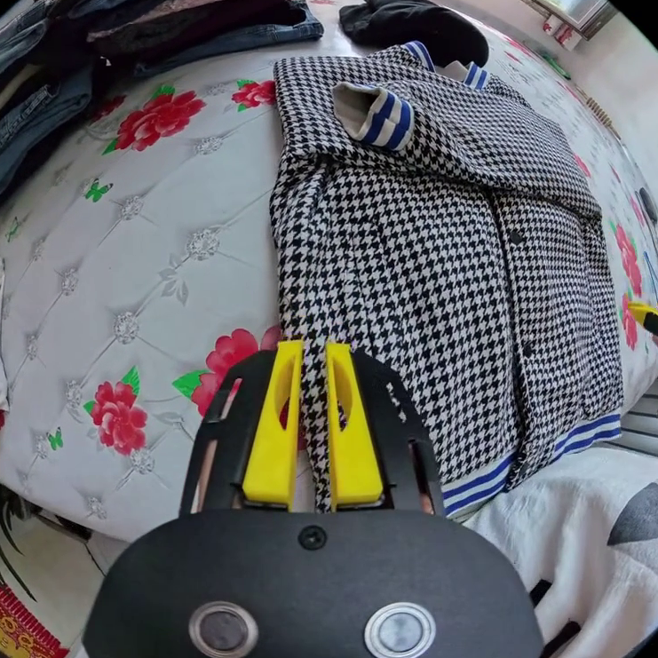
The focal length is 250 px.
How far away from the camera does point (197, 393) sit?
28.3 centimetres

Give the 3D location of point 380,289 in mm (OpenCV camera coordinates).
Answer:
(60, -47, 288)

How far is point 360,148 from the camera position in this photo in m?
0.28

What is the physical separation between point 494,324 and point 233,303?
1.087 feet

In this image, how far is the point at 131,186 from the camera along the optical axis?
29.7 centimetres

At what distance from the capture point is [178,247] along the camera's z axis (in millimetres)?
297

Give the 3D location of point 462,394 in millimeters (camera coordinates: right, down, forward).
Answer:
(163, 78, 274)

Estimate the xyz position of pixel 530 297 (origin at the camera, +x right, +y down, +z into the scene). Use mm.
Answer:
(309, -53, 311)

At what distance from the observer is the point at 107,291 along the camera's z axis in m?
0.28

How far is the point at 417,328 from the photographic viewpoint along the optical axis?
0.29 metres

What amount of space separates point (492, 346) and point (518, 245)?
0.19 metres

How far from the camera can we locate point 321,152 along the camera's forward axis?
0.27 meters

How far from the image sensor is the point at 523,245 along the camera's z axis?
31.9 centimetres

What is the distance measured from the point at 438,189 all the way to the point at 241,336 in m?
0.34

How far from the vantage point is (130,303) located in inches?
11.13

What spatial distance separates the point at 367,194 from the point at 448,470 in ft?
1.18

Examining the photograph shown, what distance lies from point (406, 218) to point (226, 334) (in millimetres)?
269

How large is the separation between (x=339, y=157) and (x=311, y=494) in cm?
43.4
